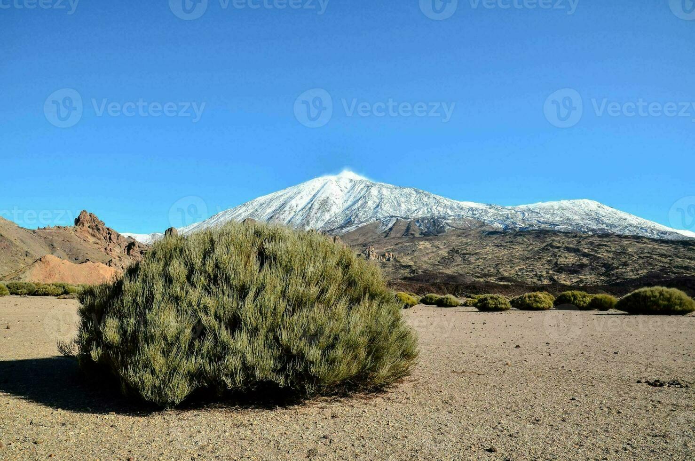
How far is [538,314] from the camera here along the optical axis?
59.0ft

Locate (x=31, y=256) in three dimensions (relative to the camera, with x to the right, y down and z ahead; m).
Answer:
(-26.31, 2.17, 34.53)

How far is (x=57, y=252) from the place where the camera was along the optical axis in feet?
127

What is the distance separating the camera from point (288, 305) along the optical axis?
5.12 metres

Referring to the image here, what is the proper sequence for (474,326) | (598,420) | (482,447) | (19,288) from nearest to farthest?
1. (482,447)
2. (598,420)
3. (474,326)
4. (19,288)

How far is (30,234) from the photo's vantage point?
129 ft

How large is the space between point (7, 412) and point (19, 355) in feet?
12.9

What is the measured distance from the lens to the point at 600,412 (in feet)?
15.5

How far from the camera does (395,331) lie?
5699 mm

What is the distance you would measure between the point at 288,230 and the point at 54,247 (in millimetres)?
42681

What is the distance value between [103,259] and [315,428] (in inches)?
1700

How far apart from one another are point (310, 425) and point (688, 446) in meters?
3.54

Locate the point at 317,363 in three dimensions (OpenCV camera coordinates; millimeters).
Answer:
(-342, 1504, 4684)

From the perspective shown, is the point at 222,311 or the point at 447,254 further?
the point at 447,254

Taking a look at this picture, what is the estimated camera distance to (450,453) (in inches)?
145

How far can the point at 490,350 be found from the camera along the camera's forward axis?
8922 mm

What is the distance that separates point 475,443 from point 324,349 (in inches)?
72.7

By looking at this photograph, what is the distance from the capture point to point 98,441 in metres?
3.87

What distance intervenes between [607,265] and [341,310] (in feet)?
169

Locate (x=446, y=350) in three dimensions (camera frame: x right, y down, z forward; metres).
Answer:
(2.13, 2.59, 8.94)

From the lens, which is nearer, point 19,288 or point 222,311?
point 222,311

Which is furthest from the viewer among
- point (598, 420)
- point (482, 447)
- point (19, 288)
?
point (19, 288)
